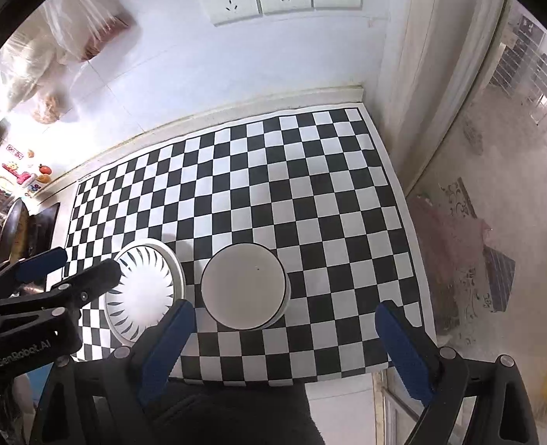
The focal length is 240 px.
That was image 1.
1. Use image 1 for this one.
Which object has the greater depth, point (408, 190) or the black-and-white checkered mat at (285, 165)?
The farther one is point (408, 190).
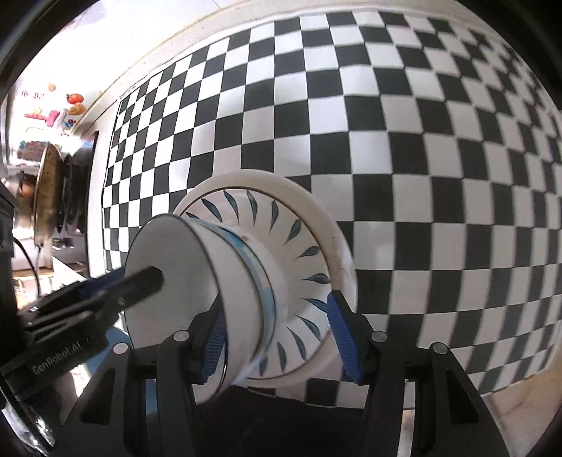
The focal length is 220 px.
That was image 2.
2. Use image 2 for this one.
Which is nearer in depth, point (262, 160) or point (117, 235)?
That's point (262, 160).
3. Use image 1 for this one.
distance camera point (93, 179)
I'd say 58.2 cm.
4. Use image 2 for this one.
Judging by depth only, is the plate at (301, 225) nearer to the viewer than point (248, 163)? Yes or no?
yes
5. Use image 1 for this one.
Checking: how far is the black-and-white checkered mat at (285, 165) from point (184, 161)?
Somewhere around 24.0 cm.
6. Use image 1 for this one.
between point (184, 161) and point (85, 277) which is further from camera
Point (184, 161) sits farther back.
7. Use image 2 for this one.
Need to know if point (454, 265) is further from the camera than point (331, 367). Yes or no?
no
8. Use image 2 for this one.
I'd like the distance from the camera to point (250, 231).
The camera is 19.7 cm from point (250, 231).
